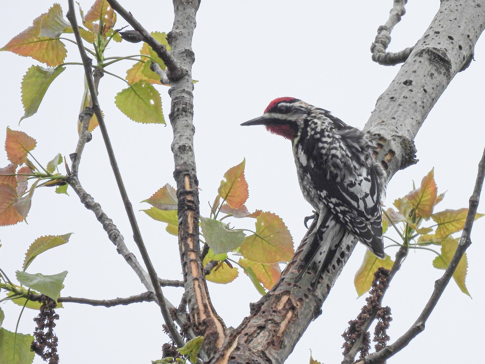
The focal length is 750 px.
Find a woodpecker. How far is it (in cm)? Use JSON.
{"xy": [331, 178], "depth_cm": 68.5}
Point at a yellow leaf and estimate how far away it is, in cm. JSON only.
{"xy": [447, 259], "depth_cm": 55.0}
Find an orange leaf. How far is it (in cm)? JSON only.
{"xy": [268, 241], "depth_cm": 52.3}
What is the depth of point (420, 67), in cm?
65.3
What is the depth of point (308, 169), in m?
0.714
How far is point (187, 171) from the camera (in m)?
0.500
